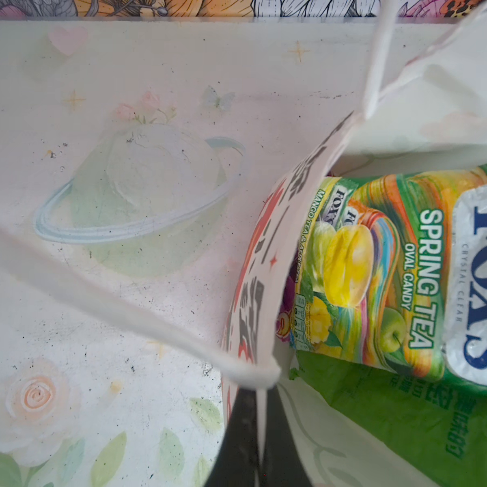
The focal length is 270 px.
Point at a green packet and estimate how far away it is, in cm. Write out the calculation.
Location: (418, 272)
Edges: (402, 373), (451, 170)
Size in the image = sqrt((451 - 402)^2 + (373 - 170)^2) = 209 px
Actual size: about 10.9 cm
Distance = focal length * actual size / size in the image = 270 * 10.9 / 209 = 14.1 cm
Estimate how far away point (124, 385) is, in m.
0.309
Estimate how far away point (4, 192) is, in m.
0.343
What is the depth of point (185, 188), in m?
0.361
